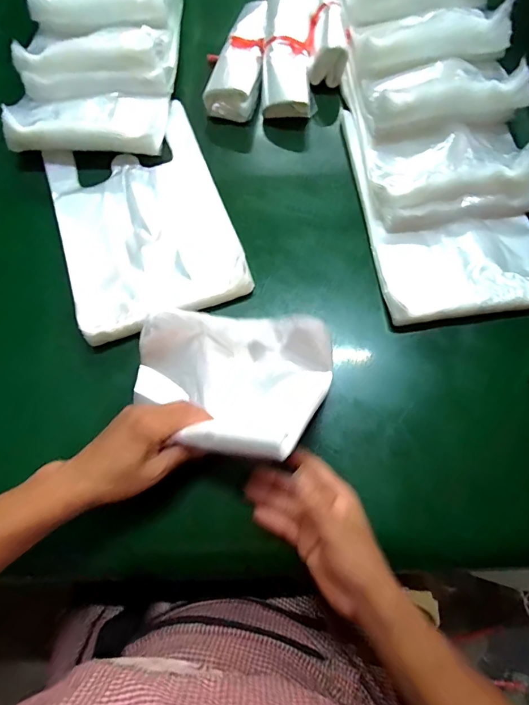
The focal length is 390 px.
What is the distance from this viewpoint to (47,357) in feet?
1.684

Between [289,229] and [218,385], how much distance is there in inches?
8.47

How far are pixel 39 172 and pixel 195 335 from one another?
0.335 metres

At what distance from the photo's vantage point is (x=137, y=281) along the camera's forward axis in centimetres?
45.6

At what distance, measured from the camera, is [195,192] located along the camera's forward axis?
0.495 metres

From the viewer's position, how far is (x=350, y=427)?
0.397m

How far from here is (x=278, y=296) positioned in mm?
453

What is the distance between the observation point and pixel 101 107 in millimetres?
508

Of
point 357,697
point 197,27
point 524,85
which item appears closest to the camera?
point 357,697

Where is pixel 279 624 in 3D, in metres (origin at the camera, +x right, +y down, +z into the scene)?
(0.016, 0.272, 0.389)

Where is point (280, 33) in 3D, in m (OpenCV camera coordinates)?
(0.024, -0.445, 0.533)

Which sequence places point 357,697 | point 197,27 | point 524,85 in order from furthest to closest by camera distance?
point 197,27, point 524,85, point 357,697

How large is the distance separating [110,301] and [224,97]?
0.318 metres

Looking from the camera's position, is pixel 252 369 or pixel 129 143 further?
pixel 129 143

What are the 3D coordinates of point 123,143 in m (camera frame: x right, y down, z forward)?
(-0.177, -0.266, 0.496)

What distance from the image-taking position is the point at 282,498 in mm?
361

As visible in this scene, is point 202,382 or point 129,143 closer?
point 202,382

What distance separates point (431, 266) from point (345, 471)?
245 millimetres

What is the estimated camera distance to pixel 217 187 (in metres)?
0.494

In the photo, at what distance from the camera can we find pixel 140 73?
0.511 meters

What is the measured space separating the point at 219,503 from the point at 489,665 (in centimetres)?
89.7

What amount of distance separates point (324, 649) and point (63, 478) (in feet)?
0.985

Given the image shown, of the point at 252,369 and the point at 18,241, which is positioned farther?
the point at 18,241
